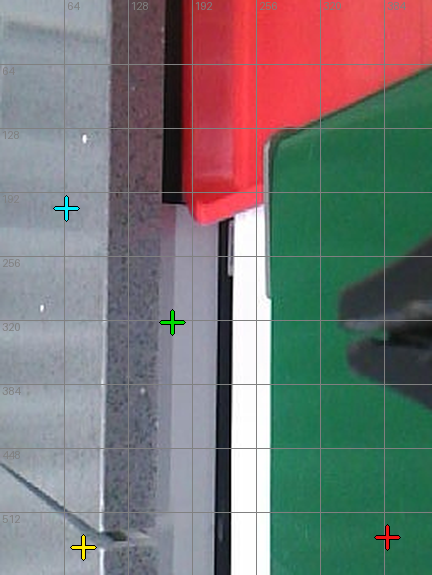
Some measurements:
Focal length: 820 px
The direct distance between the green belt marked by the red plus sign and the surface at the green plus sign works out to 26.3 centimetres.
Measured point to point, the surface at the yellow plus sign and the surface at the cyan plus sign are 23.3 centimetres apart.
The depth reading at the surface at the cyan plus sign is 58.7 centimetres.
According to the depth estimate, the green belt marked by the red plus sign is 29.6 centimetres from the camera.
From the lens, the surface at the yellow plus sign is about 52.5 centimetres away.
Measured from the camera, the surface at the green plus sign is 53.5 centimetres away.
